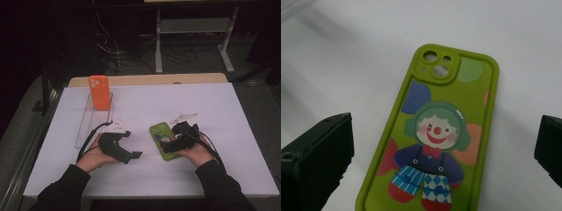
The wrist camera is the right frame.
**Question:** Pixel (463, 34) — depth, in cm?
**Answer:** 19.4 centimetres.

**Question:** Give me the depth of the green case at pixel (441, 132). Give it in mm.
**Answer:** 141 millimetres.

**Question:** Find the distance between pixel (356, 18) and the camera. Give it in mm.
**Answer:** 215 millimetres.

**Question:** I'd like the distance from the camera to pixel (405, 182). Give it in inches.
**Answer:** 5.0 inches.

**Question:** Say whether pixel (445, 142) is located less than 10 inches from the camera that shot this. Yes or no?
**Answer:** Yes.

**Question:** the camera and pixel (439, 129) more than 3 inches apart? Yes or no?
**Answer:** Yes.

